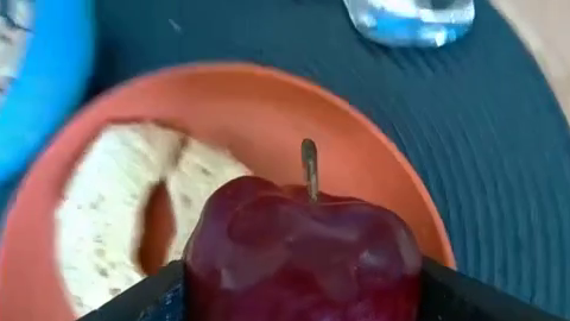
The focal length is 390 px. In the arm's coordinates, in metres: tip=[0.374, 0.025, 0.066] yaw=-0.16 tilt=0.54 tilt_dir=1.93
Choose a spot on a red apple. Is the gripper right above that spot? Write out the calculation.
Red apple: at (290, 285)
Going straight down, the gripper lands at: (289, 276)
Offset right in the image: about 0.006 m
Offset up in the image: about 0.000 m
Image right, in the arm's axes = (cos(yaw), sin(yaw)) = (cos(-0.16), sin(-0.16)) = (0.987, -0.159)
Image up, in the arm's axes = (-sin(yaw), cos(yaw)) = (0.159, 0.987)
Move = offset right * image right + offset up * image up = 0.006 * (0.987, -0.159) + 0.000 * (0.159, 0.987) = (0.006, -0.001) m
New position = tip + move = (0.374, 0.025) + (0.006, -0.001) = (0.380, 0.024) m
Length of the move = sqrt(0.006^2 + (-0.001)^2) = 0.006 m
Lined up (within 0.02 m)? 0.006 < 0.02, so yes
